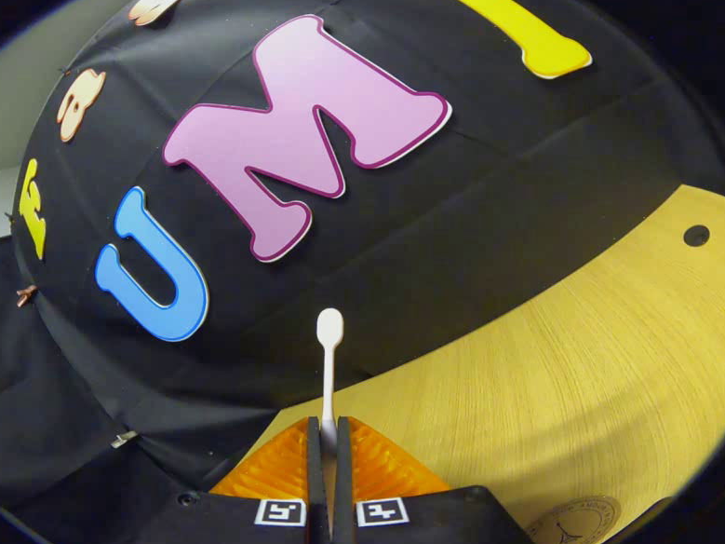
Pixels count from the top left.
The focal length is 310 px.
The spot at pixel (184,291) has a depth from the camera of 504 mm.
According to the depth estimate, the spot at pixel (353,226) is 425 mm from the camera.
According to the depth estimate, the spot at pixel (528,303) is 445 mm from the camera.
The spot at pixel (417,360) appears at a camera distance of 546 mm.
